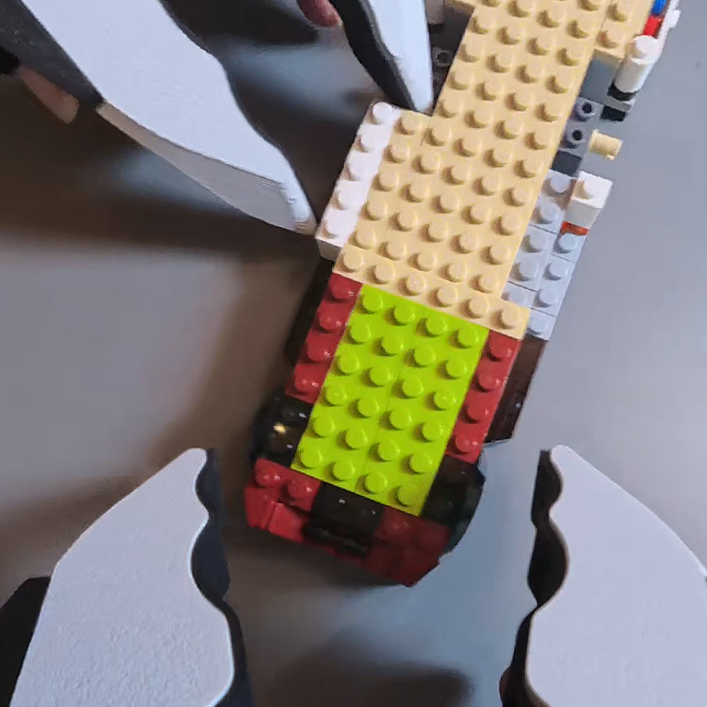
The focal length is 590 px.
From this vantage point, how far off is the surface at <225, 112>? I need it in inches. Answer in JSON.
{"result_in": 5.8}

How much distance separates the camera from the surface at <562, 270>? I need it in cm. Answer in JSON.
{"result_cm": 16.0}

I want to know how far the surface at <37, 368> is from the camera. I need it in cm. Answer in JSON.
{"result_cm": 17.3}

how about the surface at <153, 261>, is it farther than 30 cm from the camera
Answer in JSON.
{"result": false}

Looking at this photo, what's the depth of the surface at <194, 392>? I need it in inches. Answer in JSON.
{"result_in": 6.6}

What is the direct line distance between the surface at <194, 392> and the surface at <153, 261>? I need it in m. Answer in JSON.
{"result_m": 0.040}

